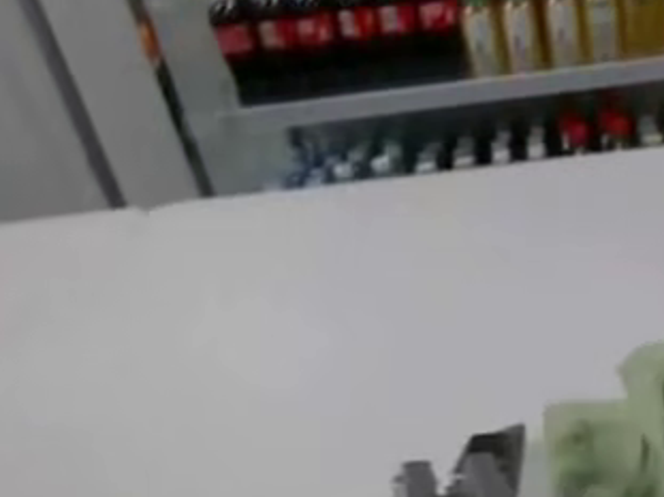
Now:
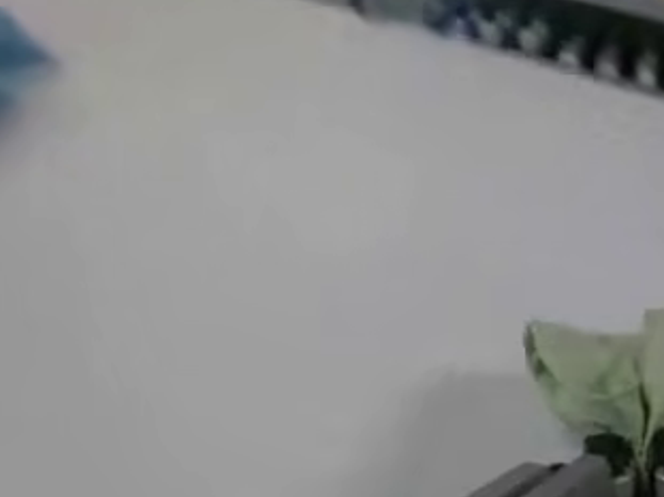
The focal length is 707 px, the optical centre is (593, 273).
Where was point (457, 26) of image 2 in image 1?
[315, 176]
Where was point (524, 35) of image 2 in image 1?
[377, 161]
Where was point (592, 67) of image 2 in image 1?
[450, 165]
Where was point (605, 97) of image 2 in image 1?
[378, 194]
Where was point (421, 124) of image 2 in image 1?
[194, 286]
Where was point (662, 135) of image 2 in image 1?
[434, 208]
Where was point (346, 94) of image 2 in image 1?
[123, 286]
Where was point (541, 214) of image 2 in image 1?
[307, 324]
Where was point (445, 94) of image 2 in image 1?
[220, 250]
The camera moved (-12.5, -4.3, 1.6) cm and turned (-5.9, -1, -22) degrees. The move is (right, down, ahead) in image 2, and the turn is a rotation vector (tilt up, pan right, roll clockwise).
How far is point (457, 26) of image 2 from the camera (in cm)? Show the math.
Match in image 1: (315, 176)
Lens distortion: small
With the camera's turn undone = (315, 176) rotated by (5.9, 1, 22) degrees = (393, 5)
Shift in x = 393 - 457 = -64 px
Pixels from centre = 393 - 593 = -200 px
Depth = (focal length * move right - pixels from centre * move ahead) / shift = (707 * (-12.5) - (-200) * 1.6) / (-64) = (-8837.5 - (-320)) / (-64) = -8517.5 / (-64) = 133.1 cm
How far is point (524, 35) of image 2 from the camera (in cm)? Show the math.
Match in image 1: (377, 161)
Lens distortion: small
With the camera's turn undone = (377, 161) rotated by (5.9, 1, 22) degrees = (457, 14)
Shift in x = 457 - 524 = -67 px
Pixels from centre = 457 - 593 = -136 px
Depth = (focal length * move right - pixels from centre * move ahead) / shift = (707 * (-12.5) - (-136) * 1.6) / (-67) = (-8837.5 - (-217.6)) / (-67) = -8619.9 / (-67) = 128.7 cm
